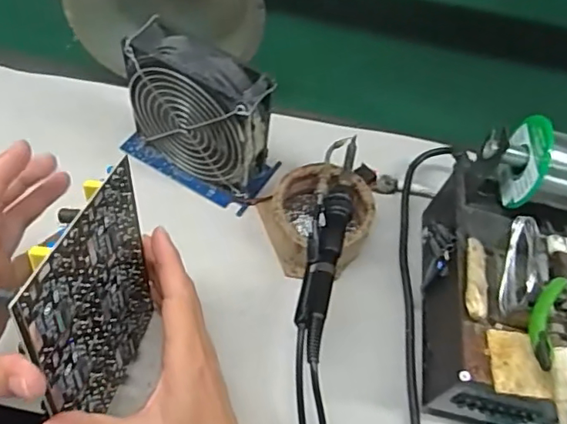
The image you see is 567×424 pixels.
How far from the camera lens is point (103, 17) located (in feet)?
1.607

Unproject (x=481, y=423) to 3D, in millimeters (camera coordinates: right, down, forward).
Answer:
(143, 154, 394)

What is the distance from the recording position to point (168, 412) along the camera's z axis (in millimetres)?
309

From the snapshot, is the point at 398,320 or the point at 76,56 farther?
the point at 76,56

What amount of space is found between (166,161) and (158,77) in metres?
0.101

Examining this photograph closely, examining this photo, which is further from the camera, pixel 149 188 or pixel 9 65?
pixel 9 65

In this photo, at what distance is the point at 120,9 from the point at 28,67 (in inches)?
4.77

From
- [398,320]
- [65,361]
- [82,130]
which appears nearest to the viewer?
[65,361]

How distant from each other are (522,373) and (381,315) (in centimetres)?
13.4

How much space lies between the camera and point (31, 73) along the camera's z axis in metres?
0.542

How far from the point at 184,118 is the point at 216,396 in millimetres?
222

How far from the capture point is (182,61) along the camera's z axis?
40.5 centimetres

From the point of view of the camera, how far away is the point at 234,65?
41.0cm

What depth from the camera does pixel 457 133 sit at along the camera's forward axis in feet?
1.888

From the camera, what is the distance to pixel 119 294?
349 millimetres

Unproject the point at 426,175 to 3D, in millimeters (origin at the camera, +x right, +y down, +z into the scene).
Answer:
(139, -35, 529)

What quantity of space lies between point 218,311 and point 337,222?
11.9cm

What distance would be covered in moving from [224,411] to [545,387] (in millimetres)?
200

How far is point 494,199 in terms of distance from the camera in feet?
1.408

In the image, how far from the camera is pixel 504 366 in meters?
0.342

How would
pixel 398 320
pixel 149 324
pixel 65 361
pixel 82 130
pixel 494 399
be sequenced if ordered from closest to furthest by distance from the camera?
pixel 65 361, pixel 494 399, pixel 149 324, pixel 398 320, pixel 82 130

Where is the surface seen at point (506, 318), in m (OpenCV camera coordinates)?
(0.148, 0.071, 0.362)

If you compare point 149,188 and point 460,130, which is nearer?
point 149,188
